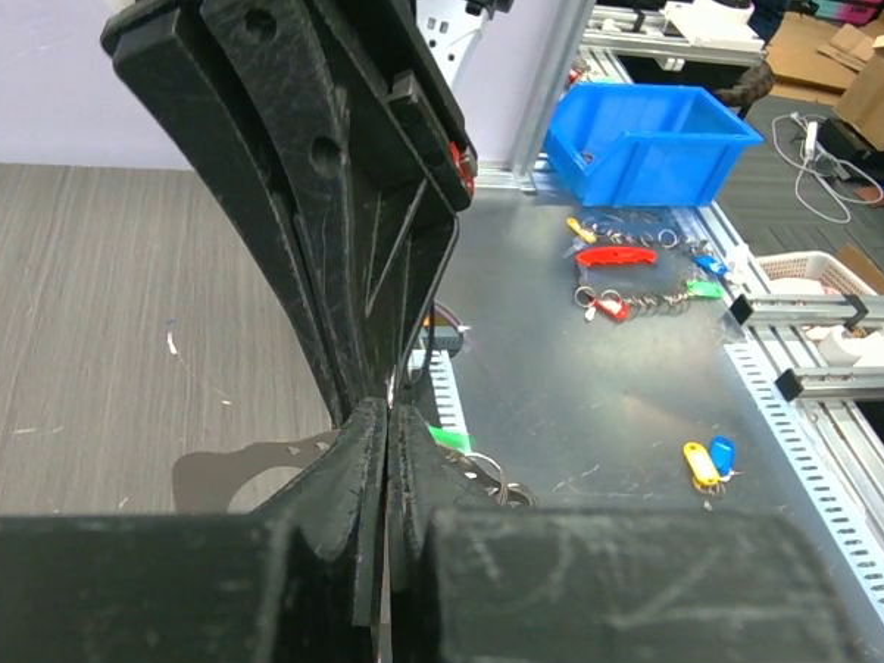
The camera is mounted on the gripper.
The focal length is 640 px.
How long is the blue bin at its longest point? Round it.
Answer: 27 cm.
